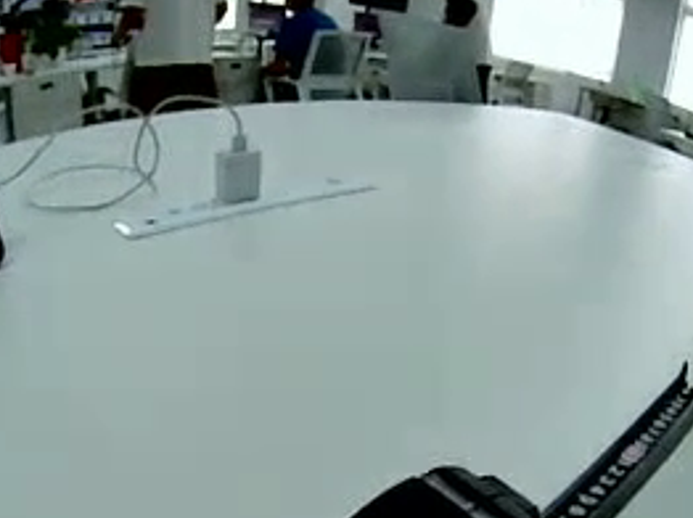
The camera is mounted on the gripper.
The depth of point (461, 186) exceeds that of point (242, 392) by 0.4 meters.
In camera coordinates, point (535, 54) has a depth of 5.8 meters.
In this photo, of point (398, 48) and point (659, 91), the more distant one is point (659, 91).
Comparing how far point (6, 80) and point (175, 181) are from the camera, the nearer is point (175, 181).
